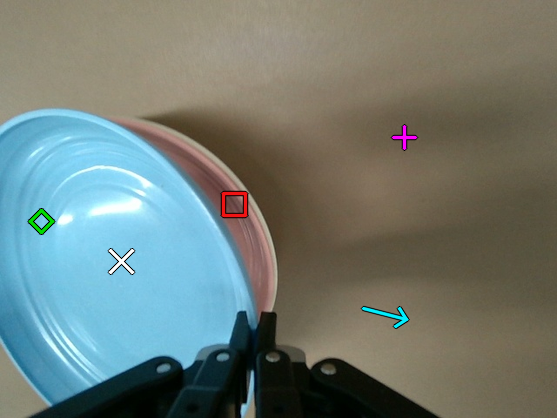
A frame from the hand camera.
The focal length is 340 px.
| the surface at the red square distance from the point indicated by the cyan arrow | 15 cm |
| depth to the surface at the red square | 20 cm |
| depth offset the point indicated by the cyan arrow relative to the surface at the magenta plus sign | 4 cm |
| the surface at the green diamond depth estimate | 19 cm |
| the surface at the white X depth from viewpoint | 18 cm |
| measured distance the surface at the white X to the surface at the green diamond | 5 cm |
